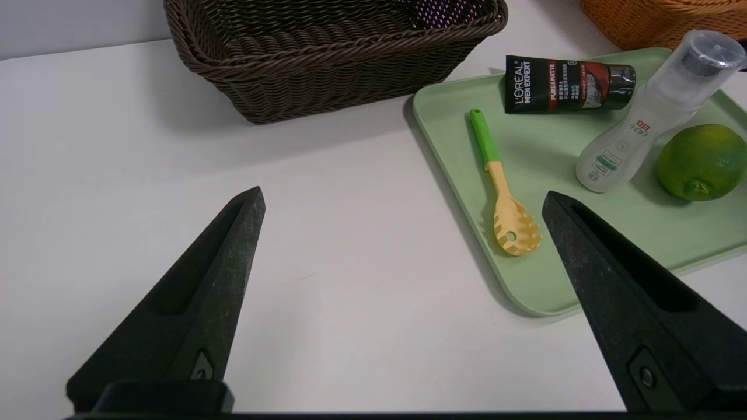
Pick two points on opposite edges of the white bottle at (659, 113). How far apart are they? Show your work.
Real size ~ 4.0 cm
Edges: (637, 90), (674, 128)
Apparent size = sqrt((674 - 637)**2 + (128 - 90)**2) = 53 px
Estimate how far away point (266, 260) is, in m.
0.311
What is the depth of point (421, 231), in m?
0.335
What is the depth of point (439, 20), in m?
0.429
